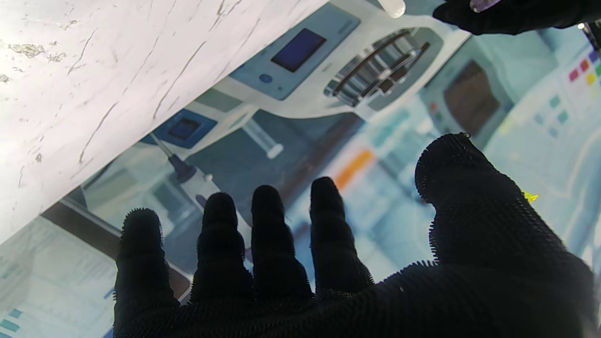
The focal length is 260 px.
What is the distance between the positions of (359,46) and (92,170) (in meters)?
0.617

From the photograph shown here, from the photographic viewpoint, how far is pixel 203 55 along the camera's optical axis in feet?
0.875

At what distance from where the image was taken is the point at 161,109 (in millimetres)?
309

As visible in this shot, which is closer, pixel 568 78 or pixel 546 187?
pixel 546 187

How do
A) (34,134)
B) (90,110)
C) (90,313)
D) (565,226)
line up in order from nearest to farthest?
(34,134) < (90,110) < (90,313) < (565,226)

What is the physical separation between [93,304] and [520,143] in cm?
108.2

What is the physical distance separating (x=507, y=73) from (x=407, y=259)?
62.6 centimetres

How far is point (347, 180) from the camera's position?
569 millimetres

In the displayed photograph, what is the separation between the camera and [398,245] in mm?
565

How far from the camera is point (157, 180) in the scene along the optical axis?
508 mm

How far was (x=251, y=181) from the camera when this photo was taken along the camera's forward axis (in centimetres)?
53.1

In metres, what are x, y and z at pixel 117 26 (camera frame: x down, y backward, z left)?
(-0.086, -0.153, 0.105)

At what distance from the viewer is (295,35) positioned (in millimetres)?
622

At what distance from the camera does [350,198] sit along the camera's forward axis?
0.562 m

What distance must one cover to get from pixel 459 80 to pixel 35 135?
84.7cm

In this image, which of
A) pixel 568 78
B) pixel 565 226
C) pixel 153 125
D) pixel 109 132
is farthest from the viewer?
pixel 568 78

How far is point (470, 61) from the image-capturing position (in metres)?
0.707

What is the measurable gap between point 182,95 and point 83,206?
0.347 meters

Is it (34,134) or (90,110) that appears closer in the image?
(34,134)

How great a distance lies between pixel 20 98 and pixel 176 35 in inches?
4.33

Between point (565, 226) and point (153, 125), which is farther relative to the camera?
point (565, 226)

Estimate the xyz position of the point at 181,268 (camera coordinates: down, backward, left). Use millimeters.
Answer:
(187, -479, 207)

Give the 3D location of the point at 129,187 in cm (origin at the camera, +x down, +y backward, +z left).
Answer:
(3.6, -49.9, 31.5)
